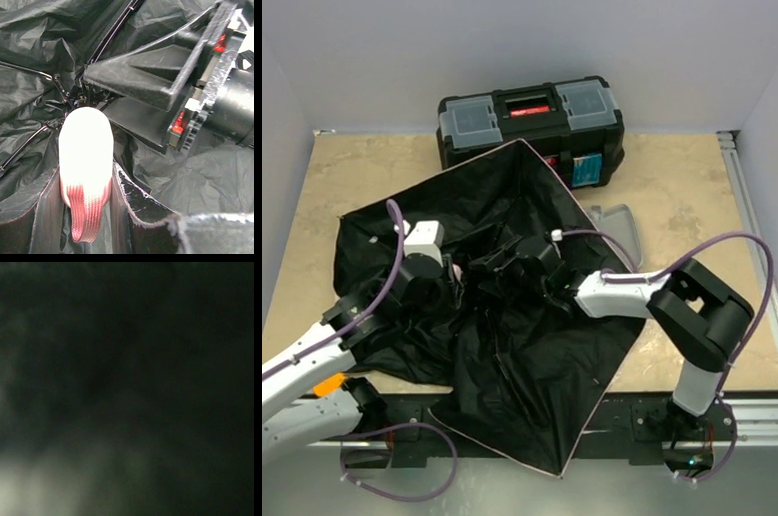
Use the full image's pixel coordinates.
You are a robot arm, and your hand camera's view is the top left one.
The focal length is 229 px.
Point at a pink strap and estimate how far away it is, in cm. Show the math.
Location: (86, 219)
Opposite edges: (60, 174), (112, 174)
Apparent size = 112 - 60 = 52 px
Real size ≈ 2.6 cm
Depth = focal length · real size / apparent size = 229 · 2.6 / 52 = 11.4 cm
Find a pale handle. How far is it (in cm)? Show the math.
Location: (85, 143)
Opposite edges: (60, 174), (111, 174)
Apparent size = 111 - 60 = 51 px
Real size ≈ 2.6 cm
Depth = focal length · real size / apparent size = 229 · 2.6 / 51 = 11.7 cm
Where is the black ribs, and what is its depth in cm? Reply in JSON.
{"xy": [2, 167], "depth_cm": 27.4}
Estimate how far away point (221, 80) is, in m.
0.16
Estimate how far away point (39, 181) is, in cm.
10.5
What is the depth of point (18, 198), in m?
0.09
